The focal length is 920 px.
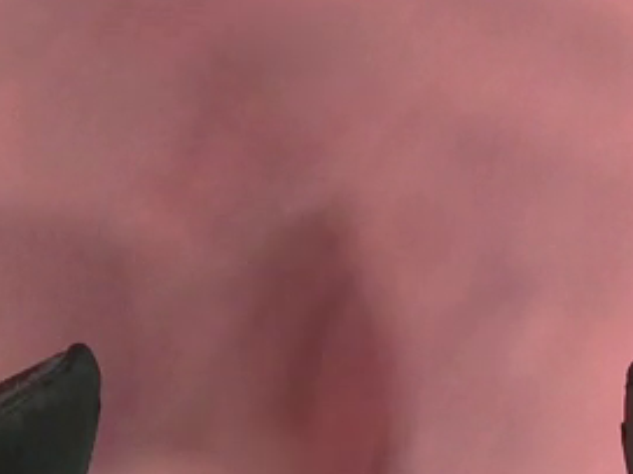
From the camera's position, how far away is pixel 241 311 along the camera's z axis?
18.0 cm

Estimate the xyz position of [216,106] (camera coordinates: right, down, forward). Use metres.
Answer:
(-0.017, -0.023, 0.164)

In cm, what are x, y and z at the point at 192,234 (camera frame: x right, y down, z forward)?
(-2.3, 0.0, 17.1)

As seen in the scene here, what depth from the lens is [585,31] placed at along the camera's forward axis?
178mm

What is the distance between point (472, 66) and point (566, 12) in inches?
0.85

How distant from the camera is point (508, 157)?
184 mm

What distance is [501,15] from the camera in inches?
6.78

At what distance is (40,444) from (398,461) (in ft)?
0.315

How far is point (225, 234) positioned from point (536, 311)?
7.3 centimetres

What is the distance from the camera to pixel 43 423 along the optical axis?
0.428 feet

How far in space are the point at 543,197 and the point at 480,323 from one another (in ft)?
0.100

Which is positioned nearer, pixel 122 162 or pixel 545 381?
pixel 122 162

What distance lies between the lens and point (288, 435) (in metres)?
0.193

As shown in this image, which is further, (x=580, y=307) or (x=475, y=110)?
(x=580, y=307)

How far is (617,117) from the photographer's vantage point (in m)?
0.187

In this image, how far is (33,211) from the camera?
16.2cm

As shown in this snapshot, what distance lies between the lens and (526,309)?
7.81 inches

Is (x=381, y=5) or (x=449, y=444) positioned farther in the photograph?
(x=449, y=444)

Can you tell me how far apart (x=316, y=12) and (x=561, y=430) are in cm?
11.6

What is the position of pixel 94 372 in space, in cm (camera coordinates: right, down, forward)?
(-3.7, 2.3, 15.5)

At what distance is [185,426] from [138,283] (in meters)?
0.033
